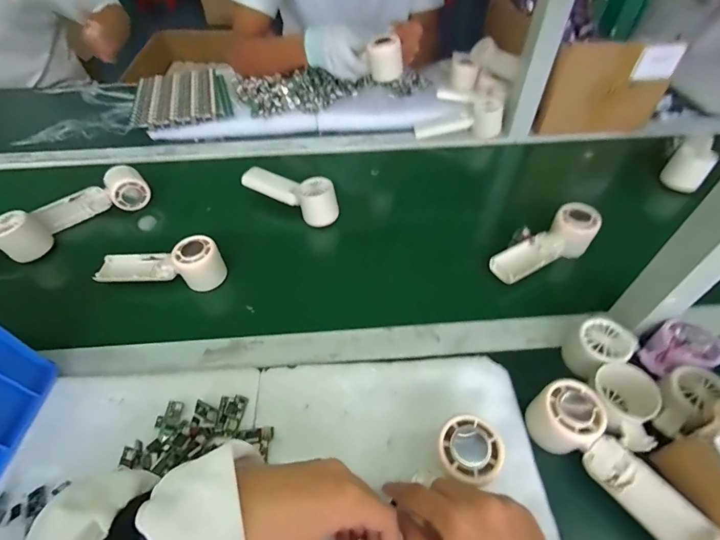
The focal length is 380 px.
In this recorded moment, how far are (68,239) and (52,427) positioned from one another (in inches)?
12.73

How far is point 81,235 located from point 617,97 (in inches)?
36.96

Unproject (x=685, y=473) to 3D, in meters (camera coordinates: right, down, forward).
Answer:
(0.278, 0.173, 0.324)

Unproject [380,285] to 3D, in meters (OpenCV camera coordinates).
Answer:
(0.034, 0.026, 0.641)

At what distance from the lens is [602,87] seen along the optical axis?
0.660m

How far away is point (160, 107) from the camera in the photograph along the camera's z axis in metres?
0.725

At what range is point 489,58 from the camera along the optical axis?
2.558 ft

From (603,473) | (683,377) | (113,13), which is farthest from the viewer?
(113,13)

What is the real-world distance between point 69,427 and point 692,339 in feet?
2.106

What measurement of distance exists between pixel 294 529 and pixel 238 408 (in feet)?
0.551

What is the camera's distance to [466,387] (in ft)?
1.336

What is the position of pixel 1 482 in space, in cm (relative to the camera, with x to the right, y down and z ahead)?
(-33.2, 19.7, 35.1)

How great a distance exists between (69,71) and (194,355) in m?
1.181

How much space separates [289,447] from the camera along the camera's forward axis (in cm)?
37.3

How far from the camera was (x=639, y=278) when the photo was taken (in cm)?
42.1

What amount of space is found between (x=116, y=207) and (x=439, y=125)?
58.5cm

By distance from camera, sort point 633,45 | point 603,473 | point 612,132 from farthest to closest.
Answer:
point 612,132 > point 633,45 > point 603,473

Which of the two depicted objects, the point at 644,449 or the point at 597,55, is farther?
the point at 597,55

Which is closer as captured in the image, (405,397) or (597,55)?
(405,397)

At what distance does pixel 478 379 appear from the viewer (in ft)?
1.348

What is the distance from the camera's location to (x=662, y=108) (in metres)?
0.780

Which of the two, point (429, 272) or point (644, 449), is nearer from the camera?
point (644, 449)

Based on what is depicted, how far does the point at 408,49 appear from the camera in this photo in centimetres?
70.6
